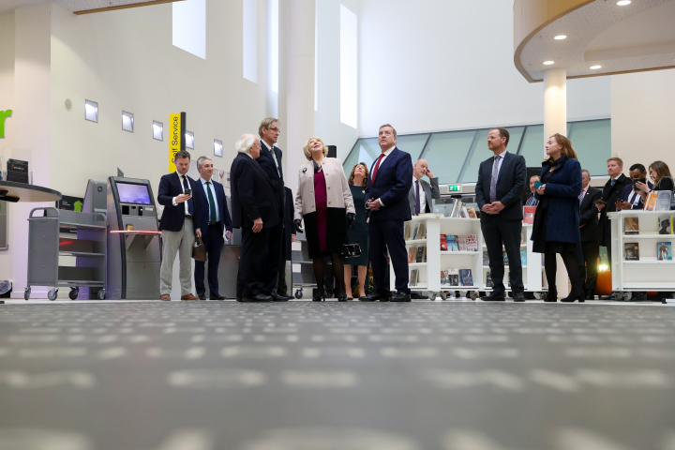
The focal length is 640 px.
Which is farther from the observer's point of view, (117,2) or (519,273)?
(117,2)

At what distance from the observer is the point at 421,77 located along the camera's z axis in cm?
1536

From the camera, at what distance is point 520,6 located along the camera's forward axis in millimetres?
7570

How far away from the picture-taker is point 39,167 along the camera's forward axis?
7492 millimetres

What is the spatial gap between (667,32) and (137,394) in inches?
349

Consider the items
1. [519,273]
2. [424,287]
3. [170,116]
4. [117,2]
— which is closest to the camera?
[519,273]

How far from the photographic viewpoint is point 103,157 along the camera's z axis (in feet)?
27.1

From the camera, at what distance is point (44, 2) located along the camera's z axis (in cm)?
761

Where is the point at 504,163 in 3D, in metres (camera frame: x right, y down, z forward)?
(1.36, -0.50, 5.19)

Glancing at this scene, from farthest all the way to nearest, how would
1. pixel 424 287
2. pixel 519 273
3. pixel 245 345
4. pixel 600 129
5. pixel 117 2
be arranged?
1. pixel 600 129
2. pixel 117 2
3. pixel 424 287
4. pixel 519 273
5. pixel 245 345

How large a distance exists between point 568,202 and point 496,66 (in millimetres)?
10445

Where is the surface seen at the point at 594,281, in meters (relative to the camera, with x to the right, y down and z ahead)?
(2.87, 0.63, 7.12)

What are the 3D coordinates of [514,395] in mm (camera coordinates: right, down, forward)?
(161, 155, 581)

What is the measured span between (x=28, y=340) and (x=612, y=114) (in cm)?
1089

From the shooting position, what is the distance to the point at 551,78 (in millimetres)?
8555

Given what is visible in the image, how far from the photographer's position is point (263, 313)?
272 centimetres

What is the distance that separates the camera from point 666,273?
6.29 metres

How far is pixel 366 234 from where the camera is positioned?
641 cm

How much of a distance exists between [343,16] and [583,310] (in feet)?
45.2

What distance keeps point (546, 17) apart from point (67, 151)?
18.7 ft

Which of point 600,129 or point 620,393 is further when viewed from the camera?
point 600,129

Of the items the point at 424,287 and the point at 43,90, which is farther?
the point at 43,90

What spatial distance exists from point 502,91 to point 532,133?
4.34 ft
